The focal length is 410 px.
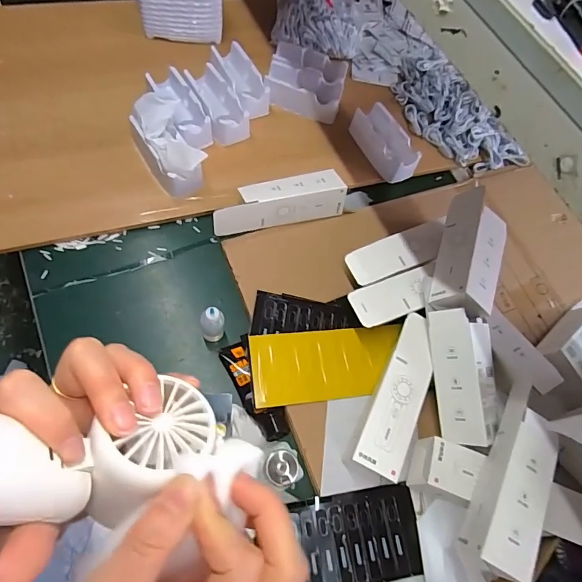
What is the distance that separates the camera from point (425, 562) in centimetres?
54.2

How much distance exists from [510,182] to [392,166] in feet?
0.879

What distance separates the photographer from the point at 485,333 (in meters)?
0.607

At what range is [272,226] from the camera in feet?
2.419

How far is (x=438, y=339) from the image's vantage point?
600 millimetres

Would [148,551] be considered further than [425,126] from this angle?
No

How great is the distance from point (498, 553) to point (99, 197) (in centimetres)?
76.4

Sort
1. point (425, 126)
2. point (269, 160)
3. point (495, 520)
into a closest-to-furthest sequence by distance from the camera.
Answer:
point (495, 520) < point (269, 160) < point (425, 126)

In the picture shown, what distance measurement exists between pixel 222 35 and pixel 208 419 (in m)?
0.996

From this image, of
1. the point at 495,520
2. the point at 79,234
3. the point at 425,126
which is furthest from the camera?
the point at 425,126

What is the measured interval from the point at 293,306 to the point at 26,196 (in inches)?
18.96

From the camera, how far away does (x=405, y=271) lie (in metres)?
0.674

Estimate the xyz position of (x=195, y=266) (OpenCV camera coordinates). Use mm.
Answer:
(-164, -41, 709)

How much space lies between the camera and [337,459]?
1.923 ft

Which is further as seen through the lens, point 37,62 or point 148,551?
point 37,62

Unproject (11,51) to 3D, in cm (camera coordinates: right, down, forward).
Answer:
(-54.5, -46.8, 80.7)

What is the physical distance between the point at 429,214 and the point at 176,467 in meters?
0.766

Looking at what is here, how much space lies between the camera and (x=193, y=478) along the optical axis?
17.2cm

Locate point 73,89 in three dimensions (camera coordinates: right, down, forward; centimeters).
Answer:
(-41.1, -38.0, 78.0)

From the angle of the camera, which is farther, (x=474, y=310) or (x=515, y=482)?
(x=474, y=310)

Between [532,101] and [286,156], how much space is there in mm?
569

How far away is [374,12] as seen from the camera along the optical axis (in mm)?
1060

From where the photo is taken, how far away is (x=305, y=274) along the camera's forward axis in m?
0.698
